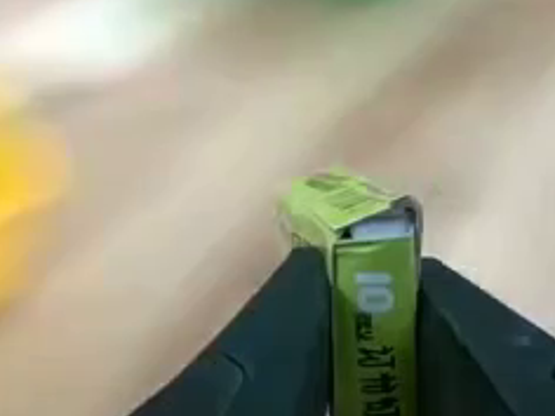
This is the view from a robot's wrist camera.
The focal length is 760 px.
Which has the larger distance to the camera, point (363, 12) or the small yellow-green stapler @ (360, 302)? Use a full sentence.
Between point (363, 12) and the small yellow-green stapler @ (360, 302), the object deeper in the scene is point (363, 12).
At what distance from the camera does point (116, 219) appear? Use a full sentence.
The z-distance from the camera to point (116, 219) is 0.288 meters.
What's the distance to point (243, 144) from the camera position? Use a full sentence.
Seen from the camera, point (243, 144) lies at a depth of 0.317 meters.
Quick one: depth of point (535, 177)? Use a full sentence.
Looking through the camera, point (535, 177) is about 0.294 meters away.
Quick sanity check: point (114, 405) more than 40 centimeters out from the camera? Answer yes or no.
no
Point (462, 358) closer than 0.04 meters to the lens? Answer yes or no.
no
